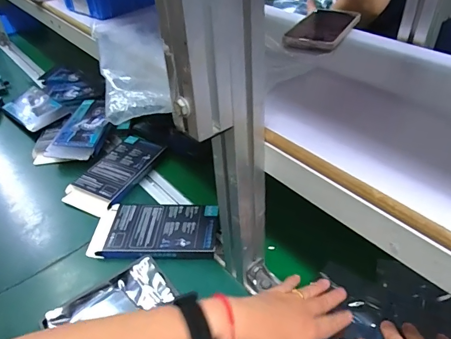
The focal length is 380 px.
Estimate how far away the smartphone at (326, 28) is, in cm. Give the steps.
Opposite edges: (282, 43), (360, 14)
True size parallel to the image plane: about 12.9 cm
Size in the image = sqrt((360 - 282)^2 + (43 - 14)^2) = 83 px
Depth = focal length * true size / size in the image = 380 * 12.9 / 83 = 59.1 cm
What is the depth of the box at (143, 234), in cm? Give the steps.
Opposite edges: (94, 231), (216, 231)
True size parallel to the image plane: about 18.9 cm
Size in the image = 216 - 94 = 122 px
Depth = focal length * true size / size in the image = 380 * 18.9 / 122 = 58.9 cm
